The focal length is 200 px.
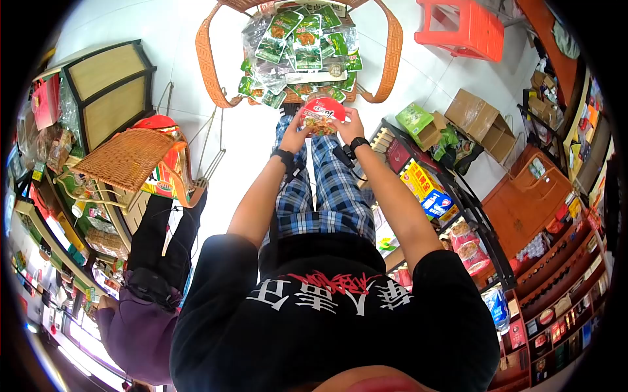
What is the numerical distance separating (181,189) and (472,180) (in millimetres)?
1994

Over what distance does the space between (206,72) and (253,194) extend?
0.367 m

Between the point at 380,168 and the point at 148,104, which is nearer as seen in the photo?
the point at 380,168

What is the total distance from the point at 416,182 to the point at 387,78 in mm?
513

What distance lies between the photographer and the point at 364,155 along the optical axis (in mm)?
491

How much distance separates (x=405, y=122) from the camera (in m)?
1.058

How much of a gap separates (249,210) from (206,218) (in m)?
1.265

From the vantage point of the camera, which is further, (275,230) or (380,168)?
(275,230)

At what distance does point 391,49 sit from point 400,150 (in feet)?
2.738

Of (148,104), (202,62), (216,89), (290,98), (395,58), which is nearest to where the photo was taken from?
(202,62)

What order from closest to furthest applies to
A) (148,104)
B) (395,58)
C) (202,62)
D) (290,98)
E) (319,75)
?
(202,62) → (395,58) → (319,75) → (290,98) → (148,104)

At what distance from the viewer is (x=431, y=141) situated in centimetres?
102.3

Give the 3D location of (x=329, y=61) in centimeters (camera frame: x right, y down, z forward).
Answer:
(5.4, -48.3, 54.6)

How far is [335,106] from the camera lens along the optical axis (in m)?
0.548

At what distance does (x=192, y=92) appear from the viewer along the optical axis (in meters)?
0.915

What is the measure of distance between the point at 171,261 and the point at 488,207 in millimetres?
2693

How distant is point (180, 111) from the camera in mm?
992

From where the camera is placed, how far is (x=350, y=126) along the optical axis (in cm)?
51.9

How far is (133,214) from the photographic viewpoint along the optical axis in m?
1.046

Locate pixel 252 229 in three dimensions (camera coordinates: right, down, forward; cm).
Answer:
(-12.7, 5.0, 40.1)

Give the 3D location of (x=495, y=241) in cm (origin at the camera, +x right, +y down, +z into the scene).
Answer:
(92.5, 18.4, 69.5)

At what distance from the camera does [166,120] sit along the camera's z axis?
594 millimetres
